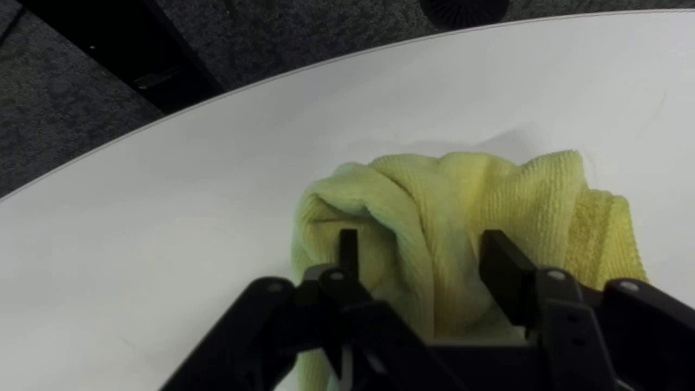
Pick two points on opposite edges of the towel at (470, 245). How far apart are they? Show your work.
True span ~ 14.2 cm
Edges: (291, 254), (633, 237)
Apparent span = sqrt((633 - 291)**2 + (254 - 237)**2) = 342 px
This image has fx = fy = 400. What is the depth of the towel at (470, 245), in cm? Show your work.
Depth = focal length * true span / apparent span = 400 * 14.2 / 342 = 16.6 cm
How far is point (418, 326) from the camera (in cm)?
15.7
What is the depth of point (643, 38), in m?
0.207
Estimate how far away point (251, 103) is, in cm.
20.4
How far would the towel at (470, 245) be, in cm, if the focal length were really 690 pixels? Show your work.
Depth = focal length * true span / apparent span = 690 * 14.2 / 342 = 28.6 cm
